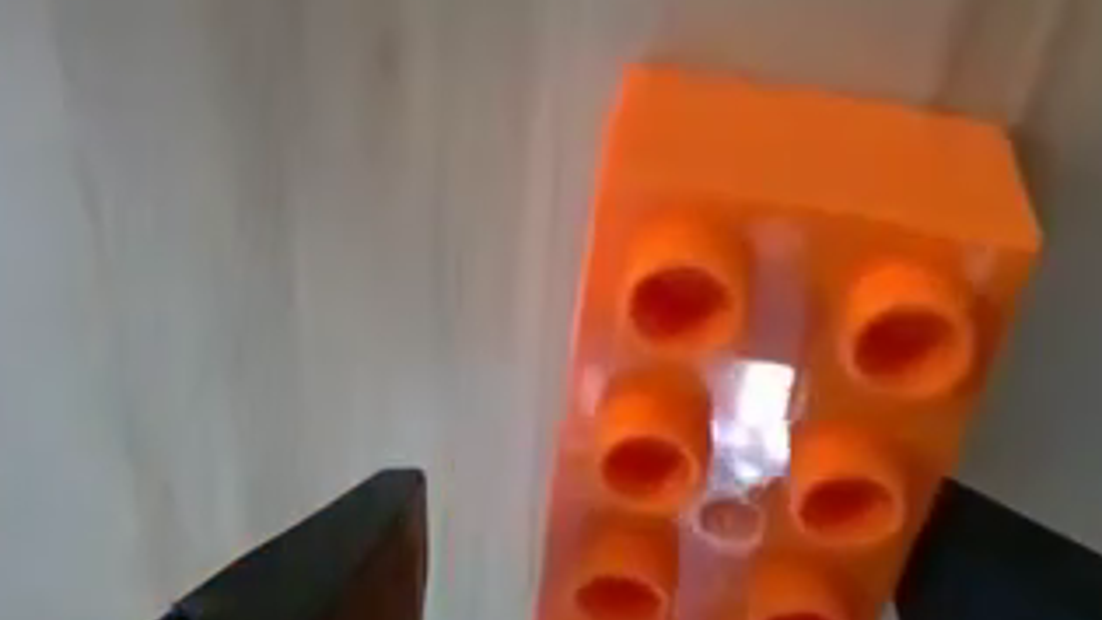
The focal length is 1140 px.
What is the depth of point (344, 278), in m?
0.109
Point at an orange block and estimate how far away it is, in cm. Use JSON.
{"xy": [813, 218], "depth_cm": 7.7}
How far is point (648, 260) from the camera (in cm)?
7.7
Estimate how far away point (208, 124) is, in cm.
10.1
